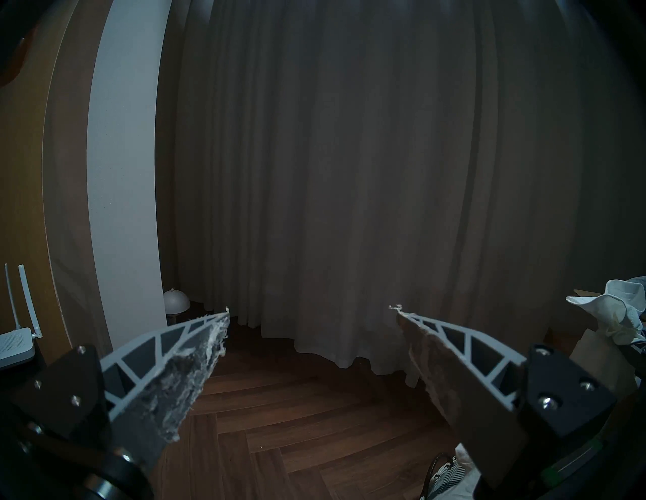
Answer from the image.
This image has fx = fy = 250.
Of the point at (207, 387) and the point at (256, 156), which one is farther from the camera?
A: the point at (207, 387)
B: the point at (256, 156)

B

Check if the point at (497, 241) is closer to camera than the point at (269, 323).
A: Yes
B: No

A

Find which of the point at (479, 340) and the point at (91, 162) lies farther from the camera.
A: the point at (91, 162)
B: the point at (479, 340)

A

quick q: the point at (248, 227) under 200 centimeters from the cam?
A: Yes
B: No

A

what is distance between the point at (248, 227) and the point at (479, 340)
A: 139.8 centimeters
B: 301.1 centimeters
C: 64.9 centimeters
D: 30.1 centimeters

A

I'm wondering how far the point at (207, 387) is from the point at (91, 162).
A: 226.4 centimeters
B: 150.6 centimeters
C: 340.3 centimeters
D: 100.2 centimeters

D

